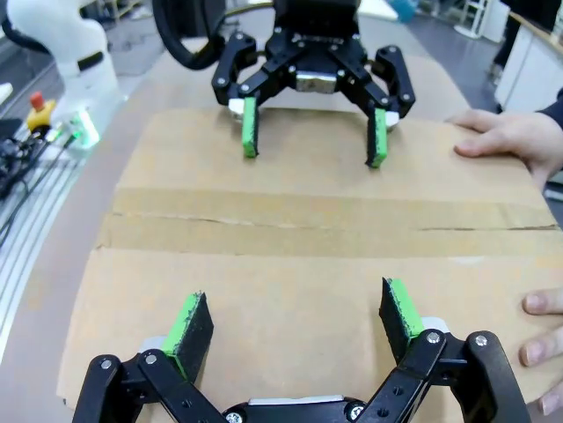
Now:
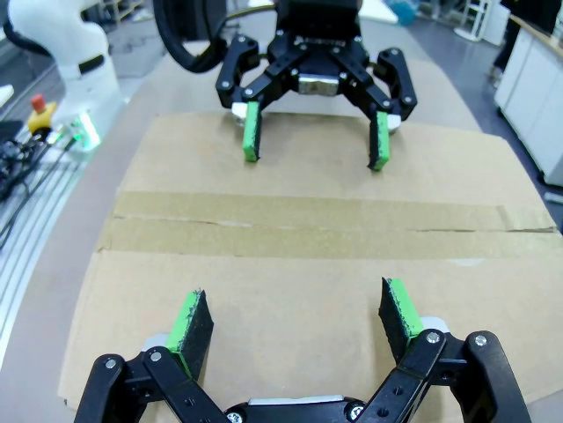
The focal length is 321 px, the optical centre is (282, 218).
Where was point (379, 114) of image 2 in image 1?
[377, 111]
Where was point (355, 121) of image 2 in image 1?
[354, 116]
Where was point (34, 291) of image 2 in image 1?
[33, 289]
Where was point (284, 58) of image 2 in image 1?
[281, 55]
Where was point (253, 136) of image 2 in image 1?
[252, 131]
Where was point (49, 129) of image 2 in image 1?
[48, 127]
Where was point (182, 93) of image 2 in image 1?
[181, 90]
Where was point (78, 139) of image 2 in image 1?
[77, 137]
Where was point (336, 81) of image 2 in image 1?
[334, 78]
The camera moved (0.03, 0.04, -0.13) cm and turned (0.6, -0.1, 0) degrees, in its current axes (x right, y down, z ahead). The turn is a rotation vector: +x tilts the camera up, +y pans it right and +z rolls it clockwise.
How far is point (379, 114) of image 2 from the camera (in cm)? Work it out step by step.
In image 1: (377, 111)
Lens distortion: too large to triangulate
Depth by eye ≈ 21.8 cm
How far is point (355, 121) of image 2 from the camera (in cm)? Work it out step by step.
In image 1: (354, 116)
Lens distortion: small
With the camera's turn undone = (354, 116) rotated by (-0.6, 0.1, 0) degrees = (354, 120)
Parallax in x = 354 - 355 = -1 px, too small to triangulate
Depth by eye ≈ 26.8 cm
